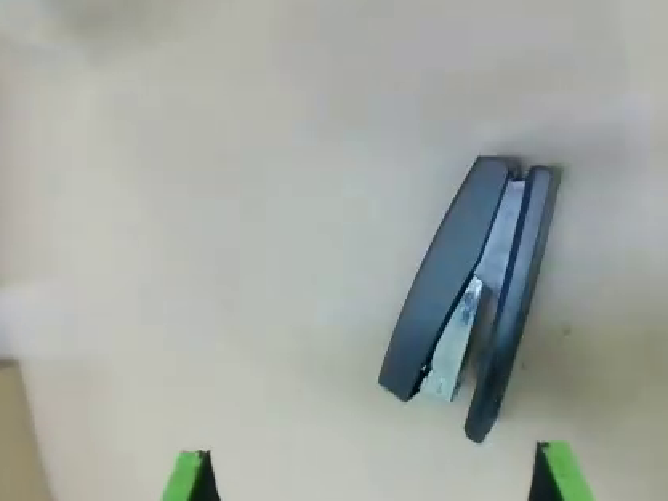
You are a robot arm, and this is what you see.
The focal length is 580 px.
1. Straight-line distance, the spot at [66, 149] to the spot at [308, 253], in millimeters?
197
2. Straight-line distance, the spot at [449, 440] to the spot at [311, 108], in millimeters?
181
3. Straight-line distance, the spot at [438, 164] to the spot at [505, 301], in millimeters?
74
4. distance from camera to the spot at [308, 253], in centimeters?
29.5
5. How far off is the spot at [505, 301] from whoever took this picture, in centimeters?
22.8
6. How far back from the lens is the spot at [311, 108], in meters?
0.287
